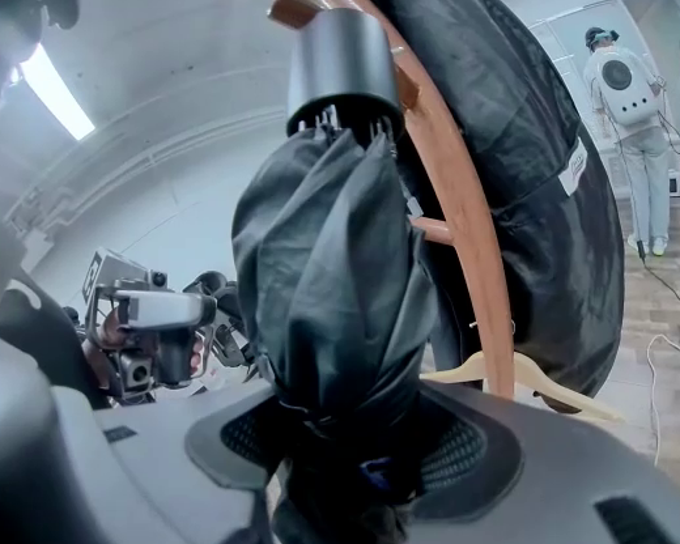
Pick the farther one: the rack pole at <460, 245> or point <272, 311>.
Between point <272, 311> and the rack pole at <460, 245>, the one that lies farther from the camera is the rack pole at <460, 245>.
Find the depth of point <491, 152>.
The estimated depth of point <491, 152> from the camera is 3.7 inches.
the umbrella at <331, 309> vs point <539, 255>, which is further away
Between the umbrella at <331, 309> and point <539, 255>, the greater distance from the camera belongs to point <539, 255>.
